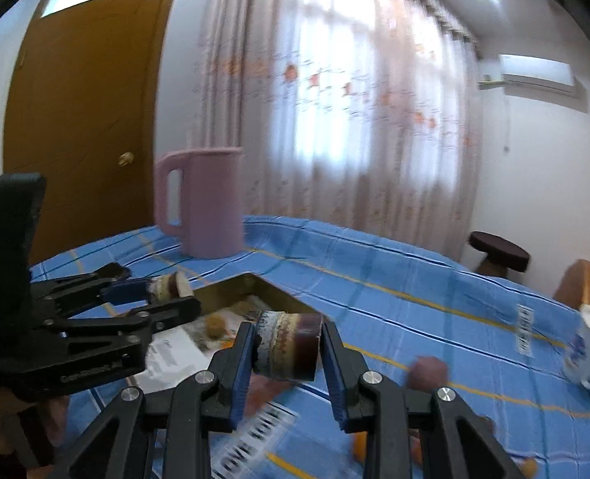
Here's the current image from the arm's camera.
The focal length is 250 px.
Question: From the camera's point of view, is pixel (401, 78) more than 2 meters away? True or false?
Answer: False.

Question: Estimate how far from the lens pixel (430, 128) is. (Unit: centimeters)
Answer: 152.6 centimeters.

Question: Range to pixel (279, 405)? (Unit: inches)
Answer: 7.4 inches.

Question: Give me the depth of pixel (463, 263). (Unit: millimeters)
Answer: 2101 millimeters.

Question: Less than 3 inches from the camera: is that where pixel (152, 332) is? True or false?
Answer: False.

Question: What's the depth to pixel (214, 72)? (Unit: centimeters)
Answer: 85.1 centimeters.

